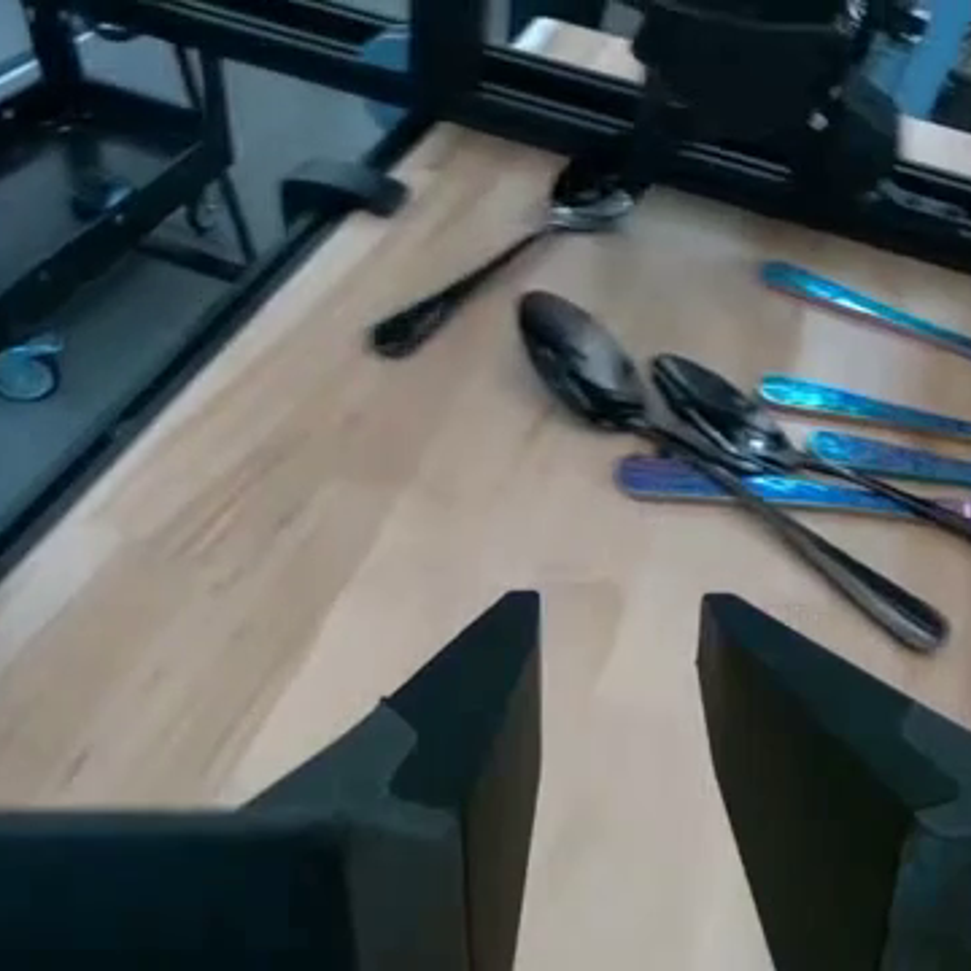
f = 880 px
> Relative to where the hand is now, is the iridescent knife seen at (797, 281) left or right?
right
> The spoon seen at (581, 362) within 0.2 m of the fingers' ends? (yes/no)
no
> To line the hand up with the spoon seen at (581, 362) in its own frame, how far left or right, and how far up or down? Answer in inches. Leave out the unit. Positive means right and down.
0.1, 0.9
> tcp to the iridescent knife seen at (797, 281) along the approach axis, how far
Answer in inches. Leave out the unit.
13.5
